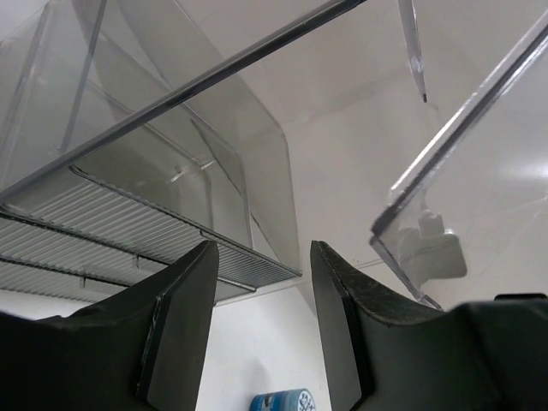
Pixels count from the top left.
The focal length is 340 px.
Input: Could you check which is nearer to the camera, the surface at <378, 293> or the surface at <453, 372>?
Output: The surface at <453, 372>
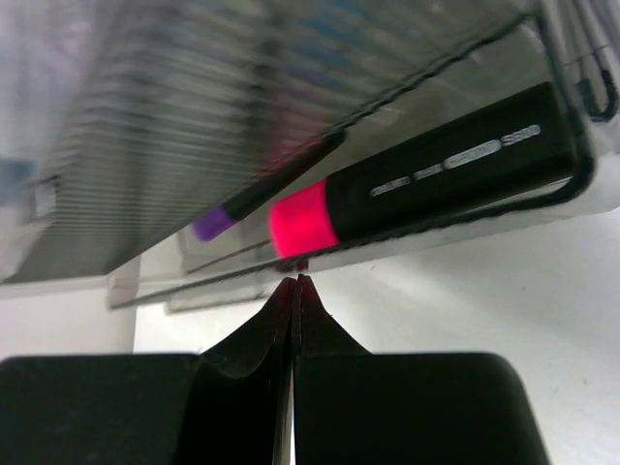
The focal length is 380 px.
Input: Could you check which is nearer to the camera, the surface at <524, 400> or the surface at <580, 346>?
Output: The surface at <524, 400>
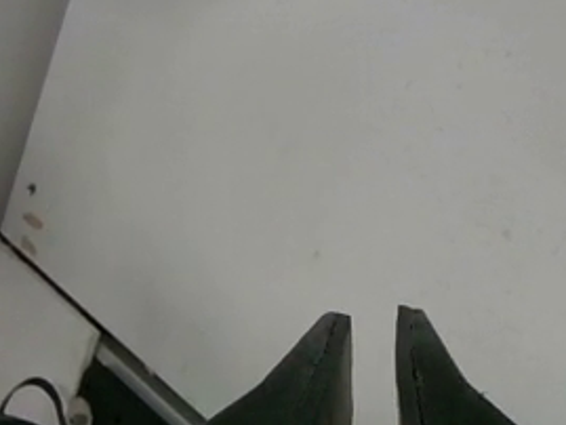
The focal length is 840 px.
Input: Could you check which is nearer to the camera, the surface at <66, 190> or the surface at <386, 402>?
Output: The surface at <386, 402>
